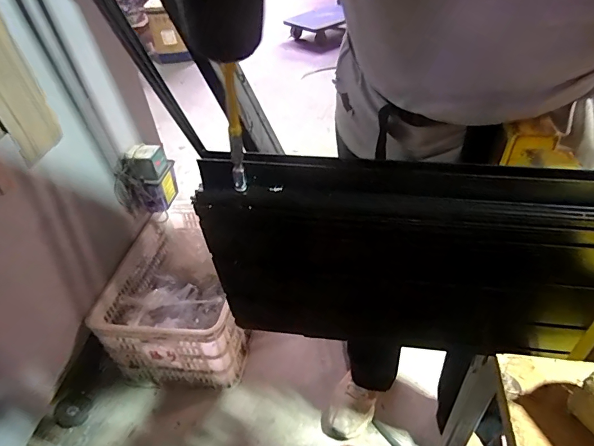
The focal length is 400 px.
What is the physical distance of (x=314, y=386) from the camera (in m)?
1.169

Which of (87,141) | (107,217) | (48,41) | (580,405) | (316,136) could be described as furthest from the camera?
(316,136)

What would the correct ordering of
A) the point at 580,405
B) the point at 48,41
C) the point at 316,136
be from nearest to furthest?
the point at 580,405
the point at 48,41
the point at 316,136

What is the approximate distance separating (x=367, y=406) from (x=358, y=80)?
2.852ft

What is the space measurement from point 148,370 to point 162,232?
0.475 metres

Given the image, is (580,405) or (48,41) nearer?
(580,405)

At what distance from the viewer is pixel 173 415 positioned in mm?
1143

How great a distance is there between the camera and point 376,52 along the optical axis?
0.366 meters

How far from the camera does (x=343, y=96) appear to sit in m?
0.565

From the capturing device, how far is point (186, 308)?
1258 mm

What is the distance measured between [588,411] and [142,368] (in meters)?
1.197

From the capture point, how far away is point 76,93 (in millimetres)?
1046

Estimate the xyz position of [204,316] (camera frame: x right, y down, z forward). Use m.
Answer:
(-0.287, 0.292, 1.279)

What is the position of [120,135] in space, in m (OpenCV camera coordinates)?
(-0.516, -0.257, 1.207)

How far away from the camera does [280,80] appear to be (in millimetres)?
1771

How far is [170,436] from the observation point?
1102 mm

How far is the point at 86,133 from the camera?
1080mm

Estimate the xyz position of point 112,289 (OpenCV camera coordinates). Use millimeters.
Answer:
(-512, 186, 1154)

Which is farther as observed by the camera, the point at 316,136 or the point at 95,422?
the point at 316,136

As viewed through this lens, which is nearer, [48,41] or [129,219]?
[48,41]

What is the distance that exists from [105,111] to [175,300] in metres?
0.580

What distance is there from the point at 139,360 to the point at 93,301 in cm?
20.5

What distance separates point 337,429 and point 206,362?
0.383 m
